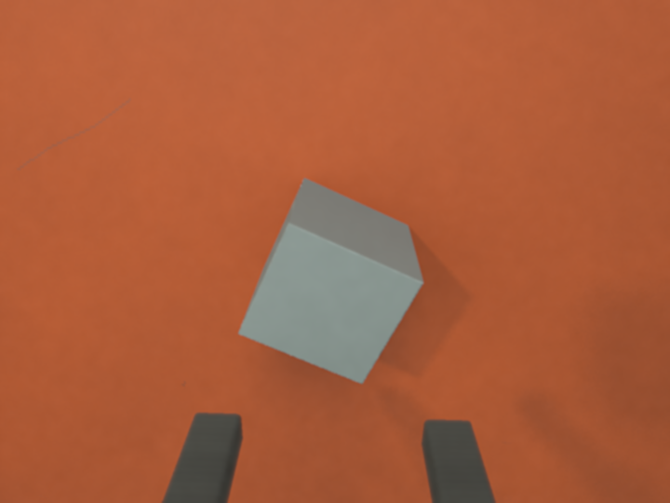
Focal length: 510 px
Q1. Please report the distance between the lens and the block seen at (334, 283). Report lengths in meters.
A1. 0.152 m

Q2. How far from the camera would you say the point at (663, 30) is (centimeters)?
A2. 16.6 cm

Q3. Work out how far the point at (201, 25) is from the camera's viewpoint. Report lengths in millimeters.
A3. 170 mm

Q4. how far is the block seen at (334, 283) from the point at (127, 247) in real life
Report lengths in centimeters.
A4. 9.8 cm

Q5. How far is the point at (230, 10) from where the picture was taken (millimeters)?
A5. 168 mm

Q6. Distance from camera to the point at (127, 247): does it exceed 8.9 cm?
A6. yes

